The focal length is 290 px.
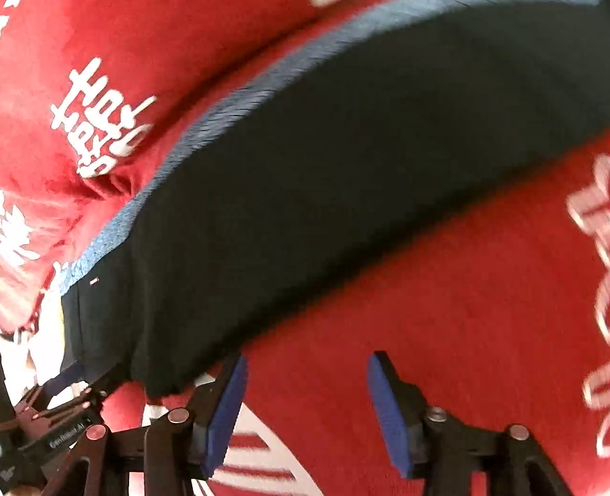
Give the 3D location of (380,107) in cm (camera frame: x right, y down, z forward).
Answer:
(4.5, -8.7, 15.9)

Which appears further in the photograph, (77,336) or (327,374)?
(77,336)

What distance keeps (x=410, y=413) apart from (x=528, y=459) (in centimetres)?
3.9

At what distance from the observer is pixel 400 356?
14.1cm

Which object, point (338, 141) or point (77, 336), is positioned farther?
point (77, 336)

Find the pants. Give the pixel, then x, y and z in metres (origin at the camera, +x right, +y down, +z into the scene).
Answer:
[338, 175], at (0.019, -0.043, 0.166)

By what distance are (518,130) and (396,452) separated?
0.17 m

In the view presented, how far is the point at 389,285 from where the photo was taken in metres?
0.15

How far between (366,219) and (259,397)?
0.13 m

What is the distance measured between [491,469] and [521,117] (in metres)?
0.18

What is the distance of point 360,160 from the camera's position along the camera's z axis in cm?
16.2

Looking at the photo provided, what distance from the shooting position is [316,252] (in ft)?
0.55

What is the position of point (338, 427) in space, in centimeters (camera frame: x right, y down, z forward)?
(2.0, 10.4, 14.7)

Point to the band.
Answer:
(229,103)

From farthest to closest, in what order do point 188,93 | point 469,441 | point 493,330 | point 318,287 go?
1. point 188,93
2. point 318,287
3. point 493,330
4. point 469,441

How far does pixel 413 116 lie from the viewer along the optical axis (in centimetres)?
15.1

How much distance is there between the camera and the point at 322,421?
152 mm

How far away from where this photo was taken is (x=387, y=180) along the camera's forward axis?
15.5 cm

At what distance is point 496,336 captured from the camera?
0.399 feet
